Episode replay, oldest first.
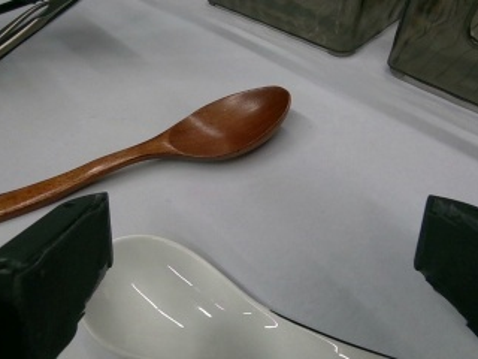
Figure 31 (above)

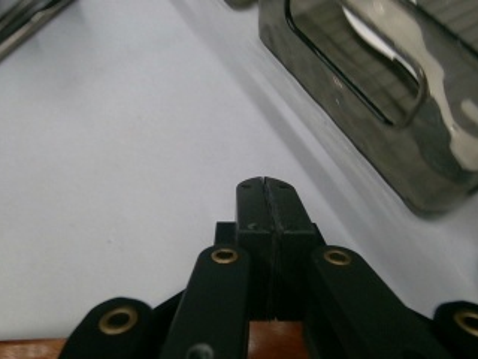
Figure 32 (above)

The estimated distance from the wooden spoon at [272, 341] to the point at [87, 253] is 97 millimetres.
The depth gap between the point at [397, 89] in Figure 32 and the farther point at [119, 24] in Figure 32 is 45 millimetres.
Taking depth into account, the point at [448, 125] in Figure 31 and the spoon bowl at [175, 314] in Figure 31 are 159 millimetres apart.
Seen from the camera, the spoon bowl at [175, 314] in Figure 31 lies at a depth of 122 millimetres.
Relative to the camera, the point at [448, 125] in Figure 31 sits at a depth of 167 millimetres.
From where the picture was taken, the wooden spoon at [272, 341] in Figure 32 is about 103 millimetres away.
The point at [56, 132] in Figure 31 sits 199 millimetres from the camera.
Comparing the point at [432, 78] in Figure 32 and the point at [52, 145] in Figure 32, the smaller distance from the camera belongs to the point at [432, 78] in Figure 32.
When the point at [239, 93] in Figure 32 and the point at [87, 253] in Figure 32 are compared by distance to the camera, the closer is the point at [87, 253] in Figure 32.
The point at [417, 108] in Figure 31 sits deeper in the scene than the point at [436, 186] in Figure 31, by 31 millimetres.
